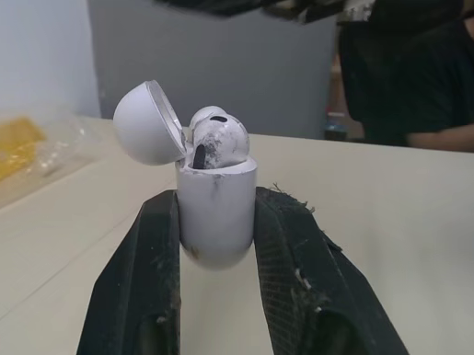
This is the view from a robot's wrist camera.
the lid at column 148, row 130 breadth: 1.5 centimetres
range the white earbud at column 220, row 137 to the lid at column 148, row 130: 1.7 centimetres
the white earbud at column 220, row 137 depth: 8.5 centimetres
